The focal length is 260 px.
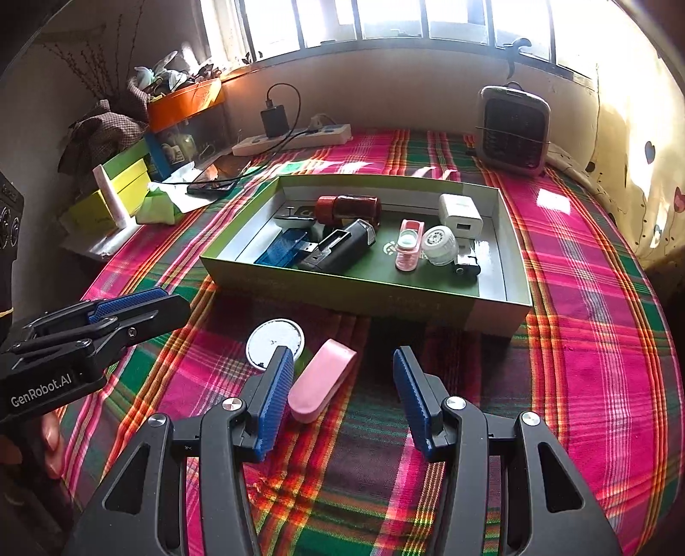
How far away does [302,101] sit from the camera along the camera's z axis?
0.512m

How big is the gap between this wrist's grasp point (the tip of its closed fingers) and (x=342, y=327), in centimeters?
4.9

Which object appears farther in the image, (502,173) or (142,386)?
(502,173)

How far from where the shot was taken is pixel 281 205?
0.299 meters

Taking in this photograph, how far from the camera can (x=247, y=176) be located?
1.300 ft

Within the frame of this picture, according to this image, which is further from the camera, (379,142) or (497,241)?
(379,142)

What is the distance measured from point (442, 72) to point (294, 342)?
0.571m

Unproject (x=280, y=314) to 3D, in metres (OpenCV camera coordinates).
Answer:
(-0.045, 0.020, 0.192)

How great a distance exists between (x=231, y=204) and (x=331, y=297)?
0.801 feet

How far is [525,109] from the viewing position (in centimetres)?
23.6

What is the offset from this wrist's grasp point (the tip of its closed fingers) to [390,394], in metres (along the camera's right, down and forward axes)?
(0.027, 0.025, 0.012)

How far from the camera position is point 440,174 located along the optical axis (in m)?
0.314

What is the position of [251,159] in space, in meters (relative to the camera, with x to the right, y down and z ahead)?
(-0.172, -0.246, 0.447)

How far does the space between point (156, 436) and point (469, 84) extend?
64.0cm

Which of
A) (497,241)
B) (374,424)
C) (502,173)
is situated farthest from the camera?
(502,173)

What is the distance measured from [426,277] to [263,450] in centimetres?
16.6

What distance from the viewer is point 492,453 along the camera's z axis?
63 millimetres

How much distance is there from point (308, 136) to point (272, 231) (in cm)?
29.6

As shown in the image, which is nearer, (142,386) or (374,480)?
(374,480)

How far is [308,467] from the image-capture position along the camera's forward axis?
11.7 cm

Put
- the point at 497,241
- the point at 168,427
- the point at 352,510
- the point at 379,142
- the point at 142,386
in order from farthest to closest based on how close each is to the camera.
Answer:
the point at 379,142
the point at 497,241
the point at 142,386
the point at 352,510
the point at 168,427

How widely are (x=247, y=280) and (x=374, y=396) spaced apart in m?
0.124

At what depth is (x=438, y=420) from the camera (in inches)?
2.83

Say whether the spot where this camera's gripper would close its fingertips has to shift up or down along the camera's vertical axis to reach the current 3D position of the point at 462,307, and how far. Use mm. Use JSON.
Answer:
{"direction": "up", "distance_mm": 24}

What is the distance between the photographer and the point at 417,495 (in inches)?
3.90

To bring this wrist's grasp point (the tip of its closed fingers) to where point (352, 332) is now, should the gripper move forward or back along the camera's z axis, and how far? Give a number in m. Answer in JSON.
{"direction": "forward", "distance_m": 0.044}

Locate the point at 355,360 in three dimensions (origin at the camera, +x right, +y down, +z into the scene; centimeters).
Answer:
(0.9, 4.6, 16.0)
